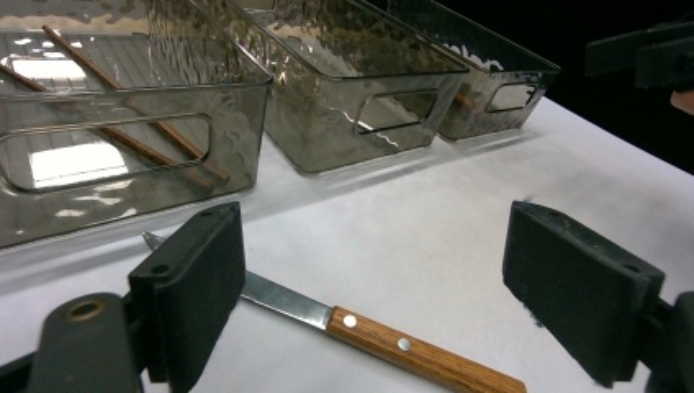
Query: Is the distance from the camera to the knife seen at <369, 333> greater than the distance to the spot at pixel <336, 161>? Yes or no?
Result: No
Query: Which sits closer to the camera, the spot at pixel <621, 189> or the spot at pixel <630, 259>, in this frame? Answer in a sentence.
Result: For the spot at pixel <621, 189> versus the spot at pixel <630, 259>, closer to the camera is the spot at pixel <630, 259>.
Query: What's the depth to the spot at pixel <303, 356>? Answer in a sentence.
Result: In camera coordinates, the spot at pixel <303, 356> has a depth of 158 millimetres.
